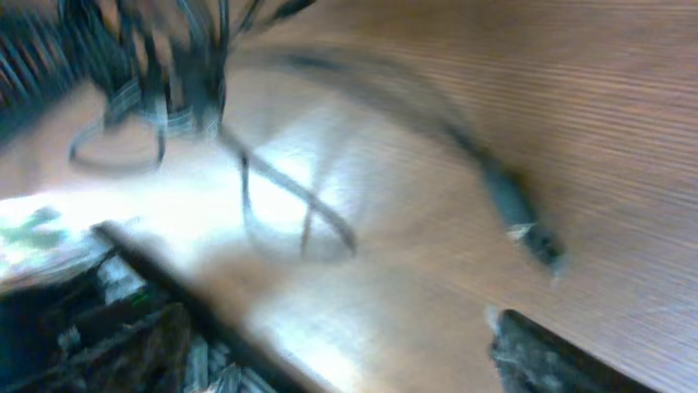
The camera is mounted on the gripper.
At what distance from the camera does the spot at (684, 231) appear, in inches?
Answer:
5.1
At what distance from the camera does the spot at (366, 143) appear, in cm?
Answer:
20.8
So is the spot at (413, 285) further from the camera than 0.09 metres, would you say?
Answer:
Yep.
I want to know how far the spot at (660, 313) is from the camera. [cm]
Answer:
13.9
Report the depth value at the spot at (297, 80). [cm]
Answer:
23.2
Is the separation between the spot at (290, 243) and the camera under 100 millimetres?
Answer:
Nope.
